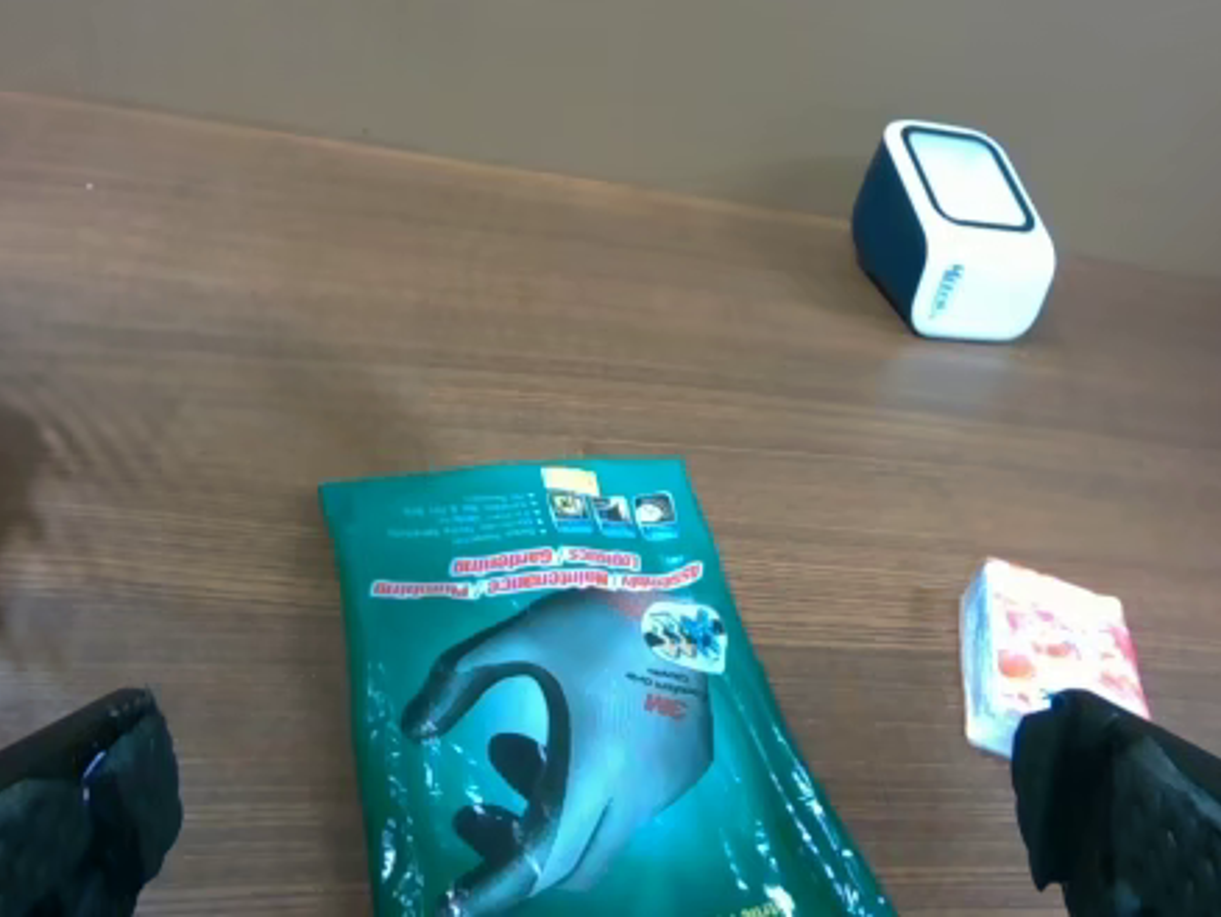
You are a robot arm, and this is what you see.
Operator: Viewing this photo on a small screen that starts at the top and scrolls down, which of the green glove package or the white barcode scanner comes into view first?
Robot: The white barcode scanner.
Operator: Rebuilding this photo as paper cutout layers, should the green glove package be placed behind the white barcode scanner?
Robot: No.
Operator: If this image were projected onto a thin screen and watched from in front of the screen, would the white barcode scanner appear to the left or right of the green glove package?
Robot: Right.
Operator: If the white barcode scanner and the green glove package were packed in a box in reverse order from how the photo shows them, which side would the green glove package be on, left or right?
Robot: Right.
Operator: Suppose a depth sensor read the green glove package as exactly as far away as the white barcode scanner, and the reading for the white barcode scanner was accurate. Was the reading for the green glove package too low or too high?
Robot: Too high.
